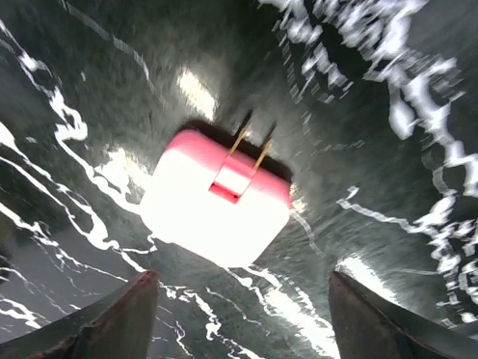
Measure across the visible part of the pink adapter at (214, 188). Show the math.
Actual size ~ 6.4 cm
Edges: (158, 164), (287, 220)
Size in the image = sqrt((287 - 158)**2 + (220 - 164)**2) = 141 px
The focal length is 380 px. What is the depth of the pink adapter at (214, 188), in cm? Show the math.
Depth = focal length * actual size / size in the image = 380 * 6.4 / 141 = 17.2 cm
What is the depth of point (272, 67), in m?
0.150
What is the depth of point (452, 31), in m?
0.133
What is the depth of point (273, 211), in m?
0.174
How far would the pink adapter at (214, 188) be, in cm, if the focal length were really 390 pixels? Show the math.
Depth = focal length * actual size / size in the image = 390 * 6.4 / 141 = 17.7 cm
